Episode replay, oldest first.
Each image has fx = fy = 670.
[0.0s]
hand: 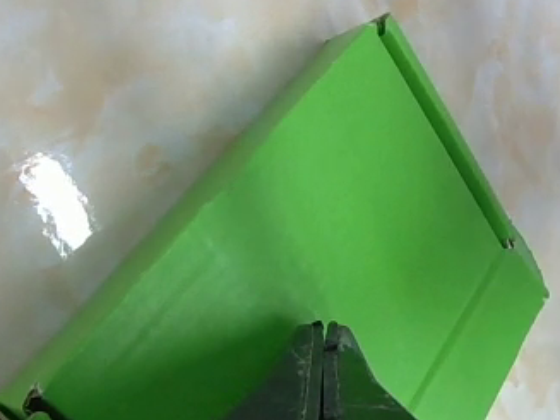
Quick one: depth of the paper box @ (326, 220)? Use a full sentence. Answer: The paper box @ (326, 220) lies at roughly 15.7 cm from the camera.
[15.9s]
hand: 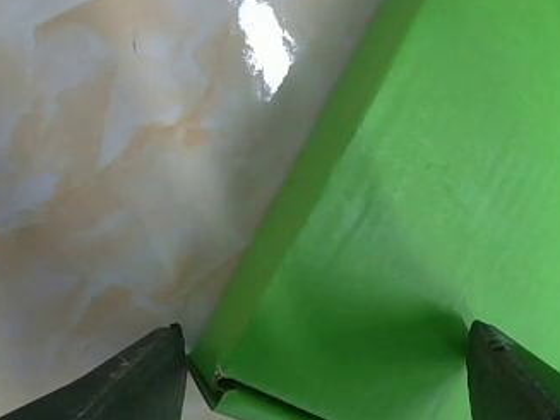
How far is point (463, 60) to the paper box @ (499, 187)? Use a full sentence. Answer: The segment joining point (463, 60) and the paper box @ (499, 187) has a length of 2.8 cm.
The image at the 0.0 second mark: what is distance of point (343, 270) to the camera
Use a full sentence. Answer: From where the picture was taken, point (343, 270) is about 15.9 cm away.
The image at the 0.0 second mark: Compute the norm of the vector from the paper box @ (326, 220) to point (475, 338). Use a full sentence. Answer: Measured point to point, the paper box @ (326, 220) and point (475, 338) are 6.3 cm apart.
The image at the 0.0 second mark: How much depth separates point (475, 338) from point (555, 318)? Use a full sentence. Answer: The range offset of point (555, 318) beyond point (475, 338) is 7.4 cm.
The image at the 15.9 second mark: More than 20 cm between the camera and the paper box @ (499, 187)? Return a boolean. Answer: false
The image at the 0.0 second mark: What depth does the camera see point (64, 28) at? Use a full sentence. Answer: Seen from the camera, point (64, 28) lies at a depth of 14.8 cm.
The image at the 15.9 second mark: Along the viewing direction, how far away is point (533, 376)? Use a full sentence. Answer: The camera is separated from point (533, 376) by 10.5 cm.
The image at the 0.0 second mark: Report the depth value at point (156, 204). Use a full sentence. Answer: Point (156, 204) lies at roughly 15.8 cm from the camera.
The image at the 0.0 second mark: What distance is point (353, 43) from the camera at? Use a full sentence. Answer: Relative to the camera, point (353, 43) sits at a depth of 16.7 cm.
